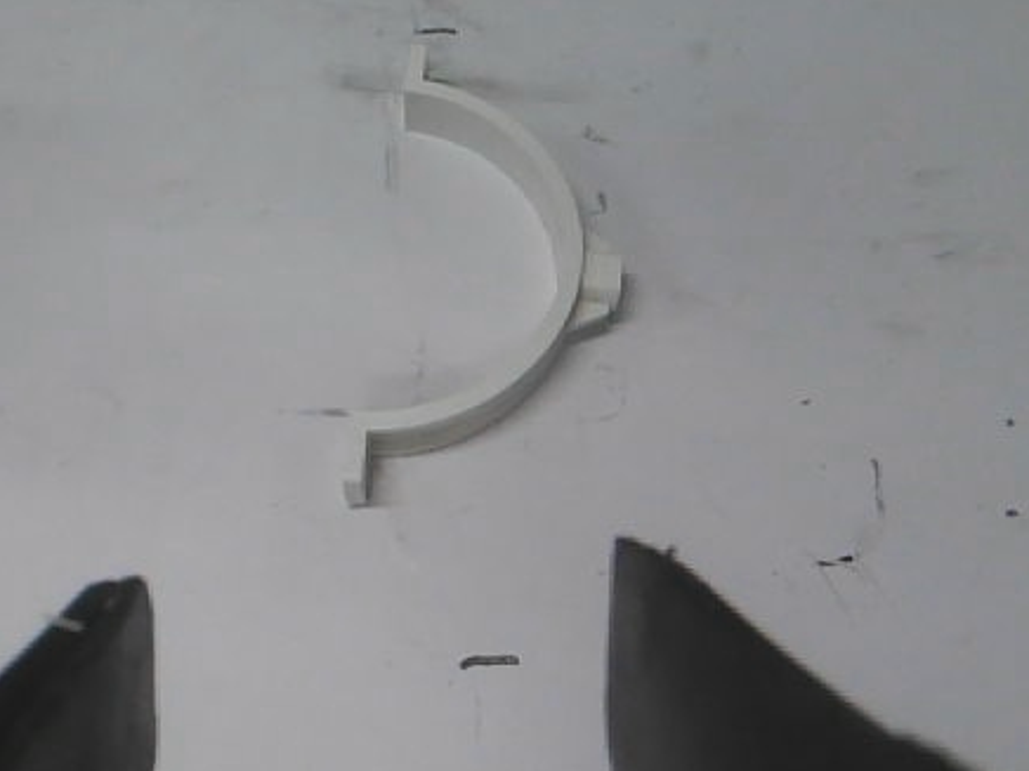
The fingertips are 19.7 centimeters off the table.
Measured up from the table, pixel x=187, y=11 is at 0.0 centimeters.
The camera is 31.6 centimeters above the table.
